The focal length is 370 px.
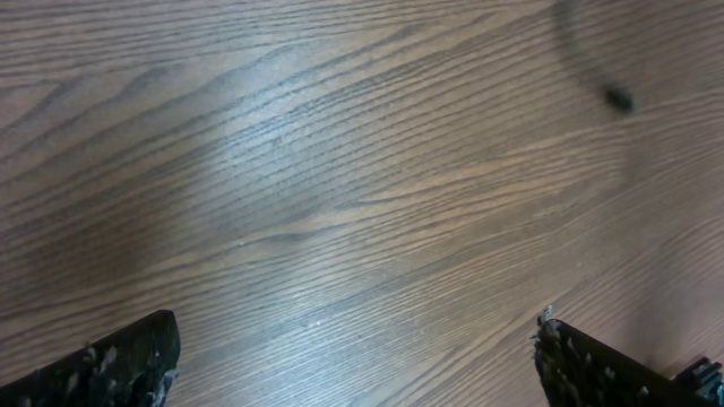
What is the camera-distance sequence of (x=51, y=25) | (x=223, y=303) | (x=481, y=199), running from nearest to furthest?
(x=51, y=25) → (x=223, y=303) → (x=481, y=199)

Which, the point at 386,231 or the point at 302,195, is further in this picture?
the point at 386,231

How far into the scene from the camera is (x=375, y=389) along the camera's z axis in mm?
318

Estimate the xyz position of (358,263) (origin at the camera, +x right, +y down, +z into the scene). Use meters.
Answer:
(-0.004, 0.048, 0.295)

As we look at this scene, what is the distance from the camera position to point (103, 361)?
0.224 feet

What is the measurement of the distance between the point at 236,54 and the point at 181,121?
0.057 metres

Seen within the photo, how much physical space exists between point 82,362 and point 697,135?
0.590 meters

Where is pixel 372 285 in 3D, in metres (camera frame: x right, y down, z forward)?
(0.008, 0.067, 0.302)

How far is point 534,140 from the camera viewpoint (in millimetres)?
343

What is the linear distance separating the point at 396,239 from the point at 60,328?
234mm

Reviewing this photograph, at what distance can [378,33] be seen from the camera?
0.274 meters

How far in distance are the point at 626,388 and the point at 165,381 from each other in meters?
0.100

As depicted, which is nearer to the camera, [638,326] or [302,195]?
[302,195]

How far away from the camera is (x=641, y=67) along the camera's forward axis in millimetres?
382

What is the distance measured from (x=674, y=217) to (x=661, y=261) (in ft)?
0.183

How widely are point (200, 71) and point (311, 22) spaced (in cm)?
8.3

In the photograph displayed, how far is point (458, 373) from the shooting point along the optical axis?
1.150 ft

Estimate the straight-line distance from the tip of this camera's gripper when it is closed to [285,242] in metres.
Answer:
0.184

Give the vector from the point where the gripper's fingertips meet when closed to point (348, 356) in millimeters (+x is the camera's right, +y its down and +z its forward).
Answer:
(-11, 93, 209)

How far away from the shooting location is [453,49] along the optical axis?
0.298 metres

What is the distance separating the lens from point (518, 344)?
1.229 feet

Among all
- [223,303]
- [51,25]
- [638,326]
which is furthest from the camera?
[638,326]

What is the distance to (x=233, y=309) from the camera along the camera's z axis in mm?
263

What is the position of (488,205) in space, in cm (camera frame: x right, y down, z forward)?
(11.3, 0.1, 33.4)

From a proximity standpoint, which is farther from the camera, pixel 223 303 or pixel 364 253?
pixel 364 253

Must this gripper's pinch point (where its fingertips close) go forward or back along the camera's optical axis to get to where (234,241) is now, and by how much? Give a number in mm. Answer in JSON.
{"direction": "forward", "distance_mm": 162}

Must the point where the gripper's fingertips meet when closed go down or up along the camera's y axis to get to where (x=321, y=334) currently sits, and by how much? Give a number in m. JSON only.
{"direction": "down", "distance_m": 0.070}
